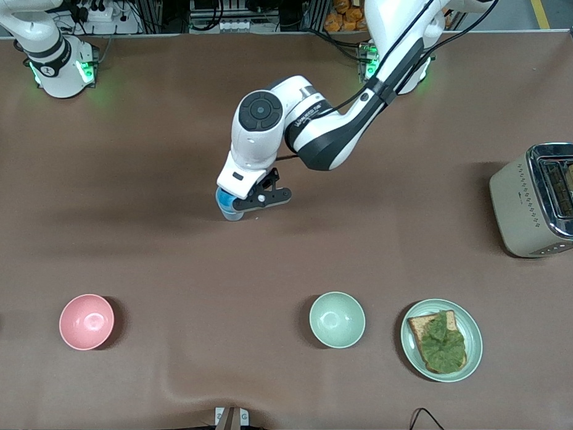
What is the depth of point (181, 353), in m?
1.011
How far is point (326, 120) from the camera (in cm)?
65.6
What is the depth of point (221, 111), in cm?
123.5
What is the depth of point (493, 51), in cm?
131.5
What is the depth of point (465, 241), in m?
1.098
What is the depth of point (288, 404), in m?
0.955
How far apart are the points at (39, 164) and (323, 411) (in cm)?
102.3
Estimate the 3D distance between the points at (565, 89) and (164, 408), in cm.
149.9
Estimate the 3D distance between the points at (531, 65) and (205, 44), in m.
1.041
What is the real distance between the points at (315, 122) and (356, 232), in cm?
52.6
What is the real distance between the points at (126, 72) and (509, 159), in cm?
118.5
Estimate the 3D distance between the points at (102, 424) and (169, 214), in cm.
54.6
